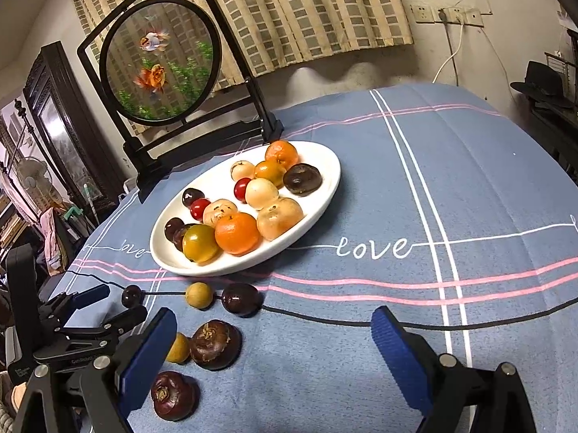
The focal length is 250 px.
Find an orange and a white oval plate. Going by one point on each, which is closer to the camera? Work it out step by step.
Orange: at (237, 234), depth ≈ 23.1 cm
White oval plate: at (214, 182), depth ≈ 38.2 cm
Depths: 23.1 < 38.2
Closer: orange
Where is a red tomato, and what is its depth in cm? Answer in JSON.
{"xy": [239, 189], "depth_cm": 30.8}
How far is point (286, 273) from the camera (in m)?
0.219
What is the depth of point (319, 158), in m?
0.304
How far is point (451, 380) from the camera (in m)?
0.054
